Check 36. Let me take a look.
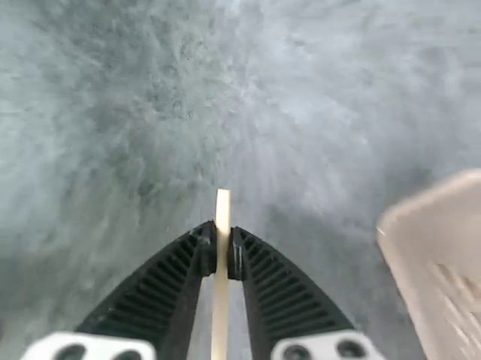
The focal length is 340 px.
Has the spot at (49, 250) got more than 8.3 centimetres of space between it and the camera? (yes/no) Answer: yes
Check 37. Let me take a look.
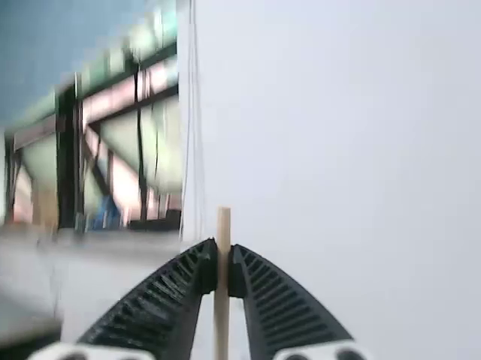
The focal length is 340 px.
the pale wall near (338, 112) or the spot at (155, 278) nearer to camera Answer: In this photo, of the pale wall near (338, 112) and the spot at (155, 278), the one closer to the camera is the spot at (155, 278).
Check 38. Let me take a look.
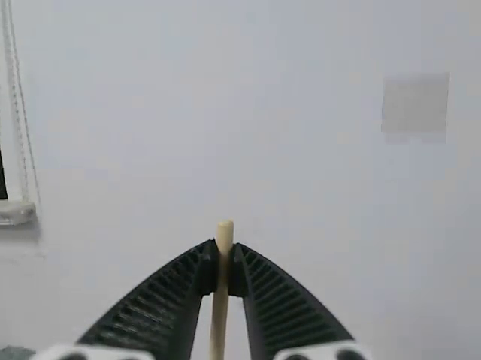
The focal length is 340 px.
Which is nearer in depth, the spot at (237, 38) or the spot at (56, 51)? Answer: When the spot at (237, 38) and the spot at (56, 51) are compared by distance to the camera, the closer is the spot at (237, 38).
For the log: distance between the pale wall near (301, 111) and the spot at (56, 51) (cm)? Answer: Measured point to point, the pale wall near (301, 111) and the spot at (56, 51) are 34.4 centimetres apart.
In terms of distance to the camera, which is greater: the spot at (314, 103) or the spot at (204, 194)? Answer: Between the spot at (314, 103) and the spot at (204, 194), the greater distance from the camera belongs to the spot at (204, 194).
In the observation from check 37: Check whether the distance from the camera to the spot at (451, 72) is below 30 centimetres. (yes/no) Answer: no
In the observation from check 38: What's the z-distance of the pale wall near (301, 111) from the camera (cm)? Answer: Measured from the camera, the pale wall near (301, 111) is 36.6 centimetres away.
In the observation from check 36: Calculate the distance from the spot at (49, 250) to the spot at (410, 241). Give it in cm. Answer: Measured in 3D, the distance from the spot at (49, 250) to the spot at (410, 241) is 18.4 centimetres.
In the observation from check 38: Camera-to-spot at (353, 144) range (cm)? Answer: The distance between the camera and the spot at (353, 144) comes out to 35.6 centimetres.
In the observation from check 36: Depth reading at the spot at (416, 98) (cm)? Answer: The distance between the camera and the spot at (416, 98) comes out to 17.2 centimetres.
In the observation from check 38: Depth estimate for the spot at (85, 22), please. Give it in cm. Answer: The spot at (85, 22) has a depth from the camera of 43.8 centimetres.
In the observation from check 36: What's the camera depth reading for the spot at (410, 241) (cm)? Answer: The camera sees the spot at (410, 241) at a depth of 18.0 centimetres.
